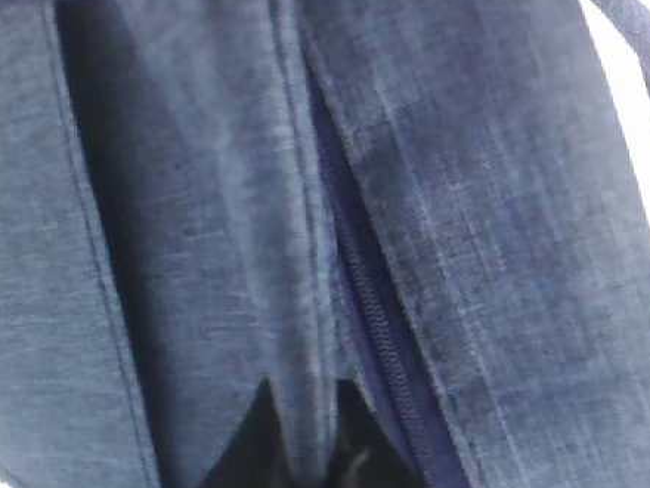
Estimate the real-world distance between the spot at (302, 407) and the spot at (387, 184). Report lengths in centimetres. Answer: Roughly 3.5 centimeters
Estimate the real-world distance between the spot at (290, 377) and the spot at (405, 221). Report lengths in centimetres. Answer: Roughly 2.8 centimeters
Estimate the real-world distance between the spot at (302, 444) and the spot at (241, 473). Report lengths in centimetres. Answer: Roughly 1.0 centimeters
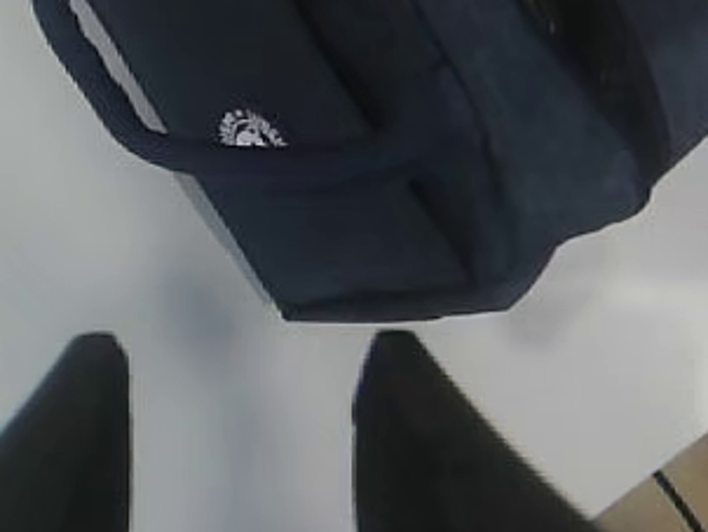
Estimate the real-world distance between the spot at (620, 469) and the spot at (690, 355). Report lengths in centimetres. Answer: Roughly 6.1 centimeters
Estimate the real-world distance between the spot at (561, 83) and the spot at (64, 411). Report lengths in centimetres. Answer: Roughly 23.8 centimeters
Estimate the real-world distance between the spot at (643, 223) and the spot at (320, 523). Report lengths in centimetres. Answer: Roughly 19.6 centimeters
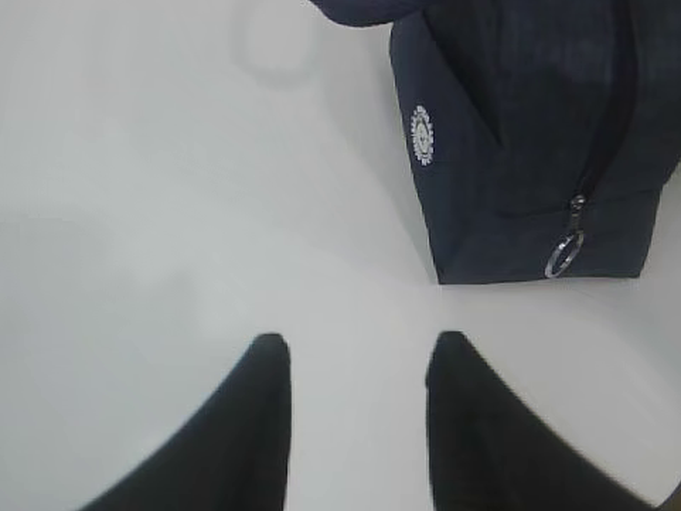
Estimate the real-world distance between the spot at (609, 20) and the spot at (43, 278). Report lengths in centimetres. Answer: Roughly 34.5 centimeters
Estimate the real-world distance between the spot at (184, 208) and the spot at (121, 252). Report lengths in centimetres. Answer: Roughly 4.8 centimeters
Estimate the real-world distance between the spot at (535, 464) and the spot at (81, 388). Report lengths in centimetres. Answer: Roughly 35.7 centimeters
